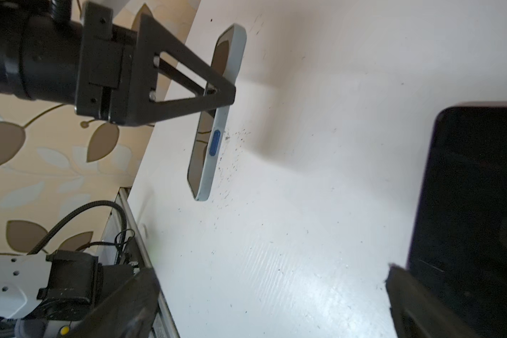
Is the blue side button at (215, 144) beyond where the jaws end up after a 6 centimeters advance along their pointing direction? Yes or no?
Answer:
yes
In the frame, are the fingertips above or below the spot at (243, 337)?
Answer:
above
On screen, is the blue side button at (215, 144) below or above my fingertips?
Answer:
above
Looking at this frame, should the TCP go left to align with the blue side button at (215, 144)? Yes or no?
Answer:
yes
